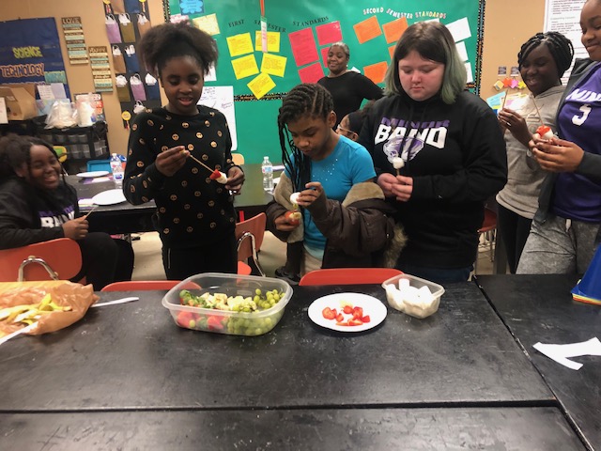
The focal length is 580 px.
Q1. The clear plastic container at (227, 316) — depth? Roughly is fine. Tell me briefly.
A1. I'd say 1.6 metres.

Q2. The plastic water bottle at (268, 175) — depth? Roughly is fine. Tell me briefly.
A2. I'd say 3.2 metres.

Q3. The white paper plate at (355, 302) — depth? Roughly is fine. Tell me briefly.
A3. I'd say 1.7 metres.

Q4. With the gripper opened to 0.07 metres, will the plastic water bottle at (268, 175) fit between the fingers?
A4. Yes

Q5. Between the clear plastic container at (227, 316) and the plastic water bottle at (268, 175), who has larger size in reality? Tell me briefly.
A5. The clear plastic container is physically larger.

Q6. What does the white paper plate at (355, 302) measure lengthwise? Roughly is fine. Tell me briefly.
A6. 0.2 metres end to end.

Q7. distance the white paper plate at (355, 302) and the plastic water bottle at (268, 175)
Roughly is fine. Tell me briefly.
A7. 1.6 metres or so.

